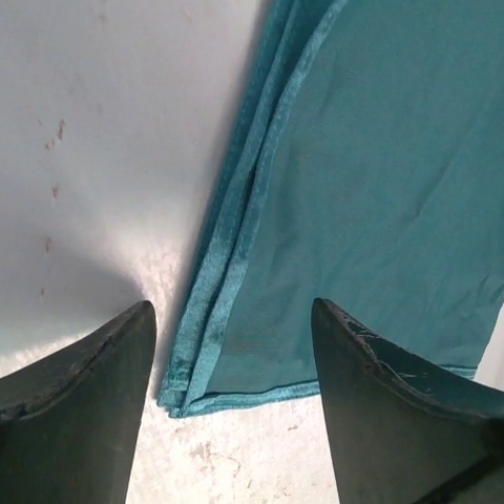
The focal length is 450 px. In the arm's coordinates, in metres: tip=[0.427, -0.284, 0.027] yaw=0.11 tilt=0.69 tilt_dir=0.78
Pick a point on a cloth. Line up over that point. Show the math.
Cloth: at (423, 107)
Going straight down, the gripper lands at: (204, 289)
Gap right in the image ≈ 0.102 m
Gap up in the image ≈ 0.053 m
Image right, in the arm's axes = (cos(yaw), sin(yaw)) = (cos(0.11), sin(0.11)) = (0.994, 0.110)
Image up, in the arm's axes = (-sin(yaw), cos(yaw)) = (-0.110, 0.994)
Move = gap right × image right + gap up × image up = 0.102 × (0.994, 0.110) + 0.053 × (-0.110, 0.994) = (0.096, 0.064) m
Target = tip + move = (0.427, -0.284) + (0.096, 0.064) = (0.523, -0.220) m
Distance to move = √(0.096² + 0.064²) = 0.115 m
Lined up before the move (within 0.02 m)? 0.115 ≥ 0.02, so no
